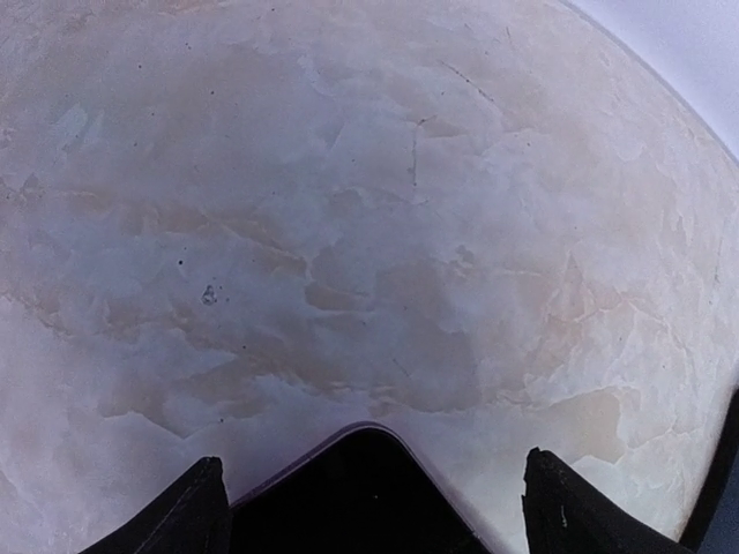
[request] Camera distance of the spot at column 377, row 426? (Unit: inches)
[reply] Close to 4.4 in.
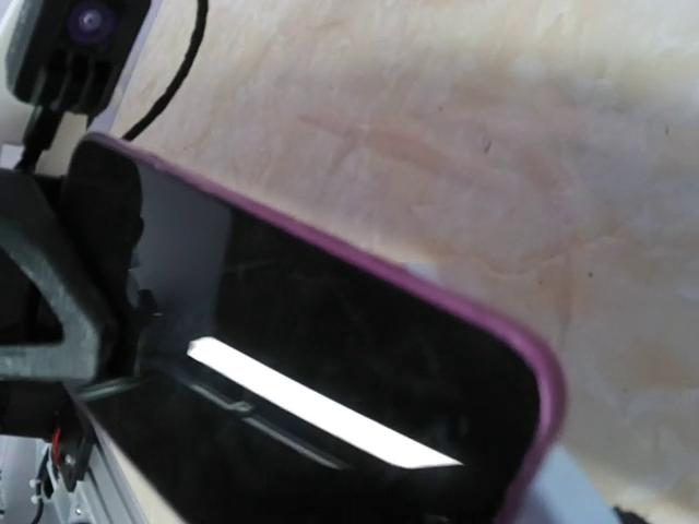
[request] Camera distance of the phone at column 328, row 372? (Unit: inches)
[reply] Close to 3.2 in.
